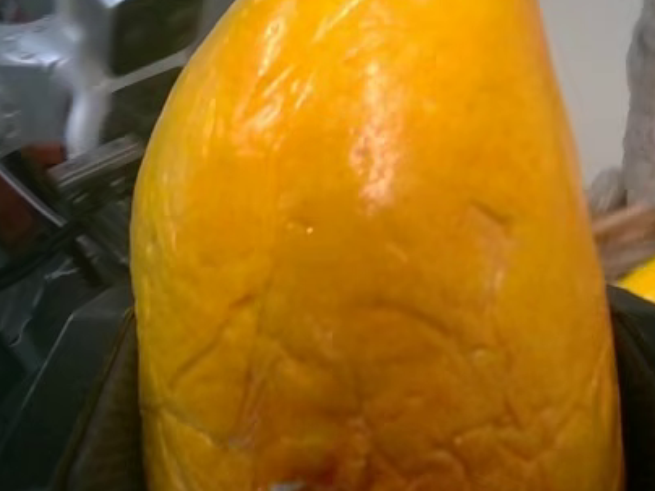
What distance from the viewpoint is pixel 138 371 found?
0.226ft

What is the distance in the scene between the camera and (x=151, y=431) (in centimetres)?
6.6

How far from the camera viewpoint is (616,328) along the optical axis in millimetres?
74

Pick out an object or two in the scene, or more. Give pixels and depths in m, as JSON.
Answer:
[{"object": "mango", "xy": [381, 274], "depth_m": 0.057}]

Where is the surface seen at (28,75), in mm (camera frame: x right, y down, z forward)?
(-118, -67, 248)

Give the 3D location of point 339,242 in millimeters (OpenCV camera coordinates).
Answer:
(1, 0, 58)

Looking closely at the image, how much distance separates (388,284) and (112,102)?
0.202 meters

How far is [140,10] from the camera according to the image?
19.4cm

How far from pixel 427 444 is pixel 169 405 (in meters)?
0.025

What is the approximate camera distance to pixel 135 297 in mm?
69

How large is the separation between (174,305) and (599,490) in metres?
0.045

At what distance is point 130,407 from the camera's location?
6.7cm

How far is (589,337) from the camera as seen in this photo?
0.062 meters

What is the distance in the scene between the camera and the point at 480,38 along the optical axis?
0.062 metres
